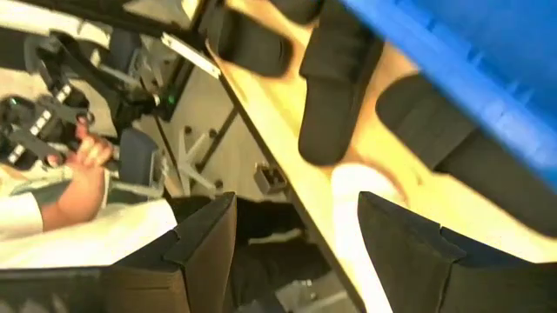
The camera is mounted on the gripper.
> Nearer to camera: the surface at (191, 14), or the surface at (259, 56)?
the surface at (259, 56)
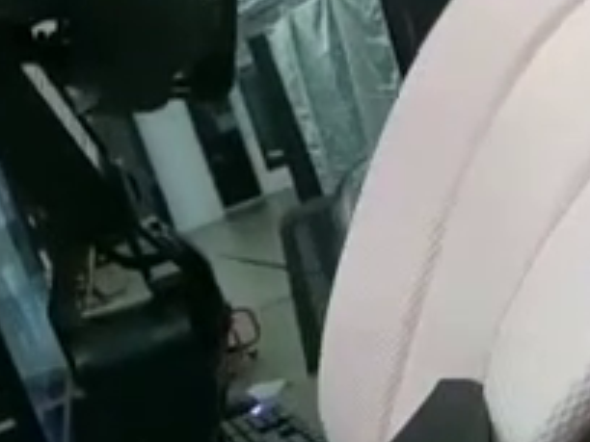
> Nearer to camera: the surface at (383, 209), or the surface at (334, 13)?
the surface at (383, 209)
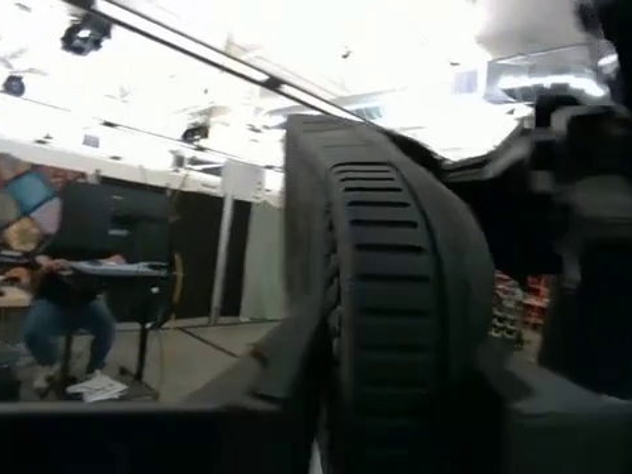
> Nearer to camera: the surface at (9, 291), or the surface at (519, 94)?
the surface at (9, 291)
